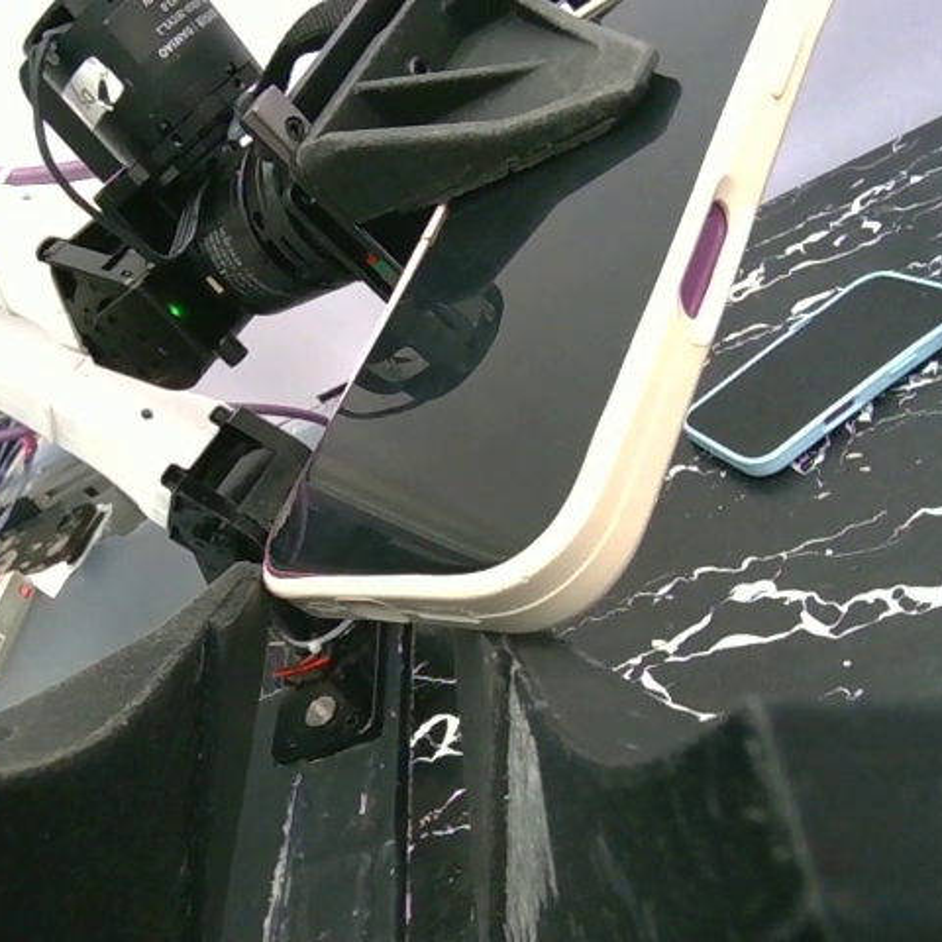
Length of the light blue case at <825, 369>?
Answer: 6.1 inches
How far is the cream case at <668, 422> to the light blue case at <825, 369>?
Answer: 16.1 inches
